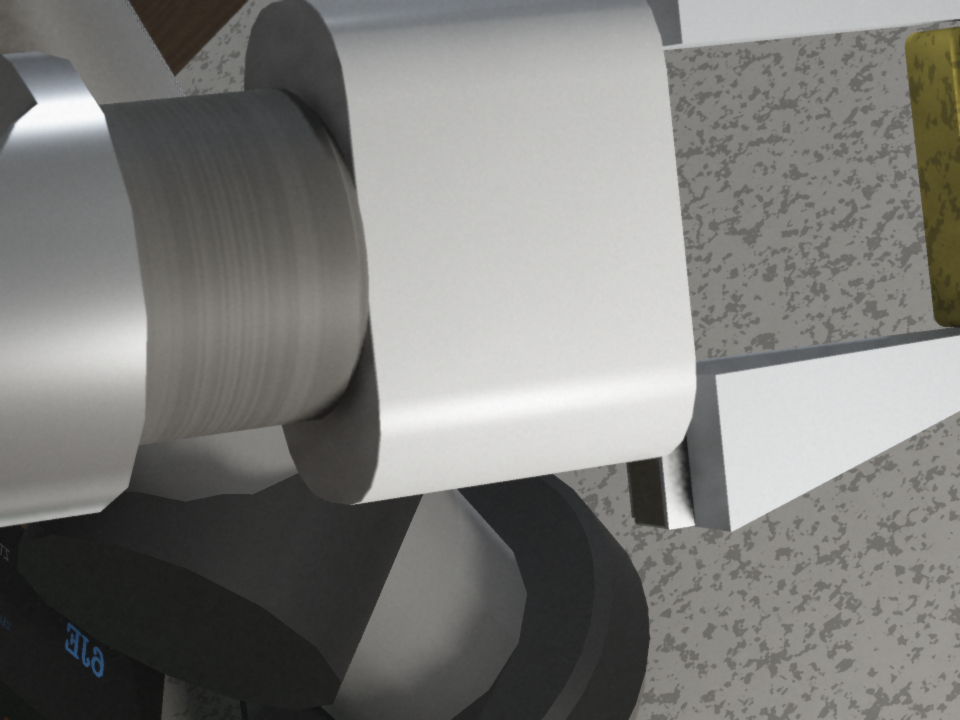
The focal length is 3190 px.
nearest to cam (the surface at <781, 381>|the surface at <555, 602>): The surface at <781, 381>.
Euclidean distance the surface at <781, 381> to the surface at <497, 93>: 76mm.
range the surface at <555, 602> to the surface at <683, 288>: 422mm.
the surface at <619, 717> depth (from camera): 952mm.
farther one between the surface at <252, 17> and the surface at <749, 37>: The surface at <252, 17>.
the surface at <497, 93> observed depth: 525mm.
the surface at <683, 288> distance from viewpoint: 540mm.
